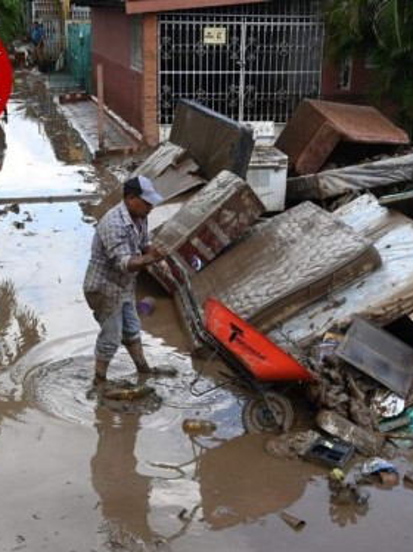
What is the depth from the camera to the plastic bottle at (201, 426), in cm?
560.5
